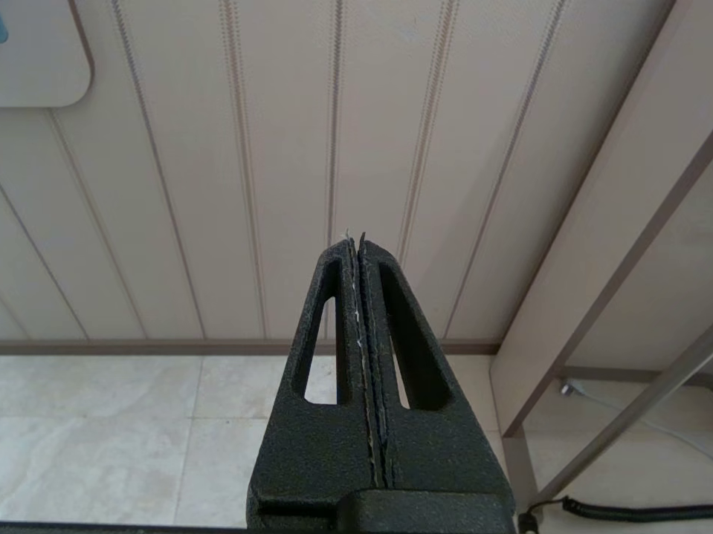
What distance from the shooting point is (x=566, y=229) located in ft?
2.404

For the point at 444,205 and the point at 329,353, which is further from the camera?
the point at 329,353

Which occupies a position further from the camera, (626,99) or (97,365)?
(97,365)

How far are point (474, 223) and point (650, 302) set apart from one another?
1.151ft

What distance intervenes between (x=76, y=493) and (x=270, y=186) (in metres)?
0.603

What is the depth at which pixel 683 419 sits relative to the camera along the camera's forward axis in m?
0.959

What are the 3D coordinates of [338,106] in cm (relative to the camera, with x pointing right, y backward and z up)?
(-2.3, -60.8, 19.9)

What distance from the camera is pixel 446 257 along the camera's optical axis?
2.672ft

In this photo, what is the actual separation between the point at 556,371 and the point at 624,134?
1.180ft

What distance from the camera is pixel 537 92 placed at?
0.614 metres

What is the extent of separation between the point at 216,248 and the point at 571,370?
0.732 meters

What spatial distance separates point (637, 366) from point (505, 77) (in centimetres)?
69.8

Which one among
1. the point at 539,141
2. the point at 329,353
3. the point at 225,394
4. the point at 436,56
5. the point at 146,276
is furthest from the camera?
the point at 329,353

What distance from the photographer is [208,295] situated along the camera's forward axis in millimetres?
846

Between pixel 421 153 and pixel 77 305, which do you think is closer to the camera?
pixel 421 153

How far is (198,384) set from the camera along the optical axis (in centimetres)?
90.7

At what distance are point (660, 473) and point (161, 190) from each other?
0.955 meters

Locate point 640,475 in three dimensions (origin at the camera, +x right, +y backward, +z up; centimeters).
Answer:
(49.1, -88.2, -36.3)

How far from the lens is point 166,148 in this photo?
2.060 ft

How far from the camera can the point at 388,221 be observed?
0.749 meters

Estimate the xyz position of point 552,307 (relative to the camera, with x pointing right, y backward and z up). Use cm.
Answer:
(29.4, -76.5, -6.1)

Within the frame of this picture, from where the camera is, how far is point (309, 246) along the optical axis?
2.546 feet

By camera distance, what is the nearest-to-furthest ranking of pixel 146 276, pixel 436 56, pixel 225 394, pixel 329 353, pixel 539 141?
pixel 436 56 → pixel 539 141 → pixel 146 276 → pixel 225 394 → pixel 329 353
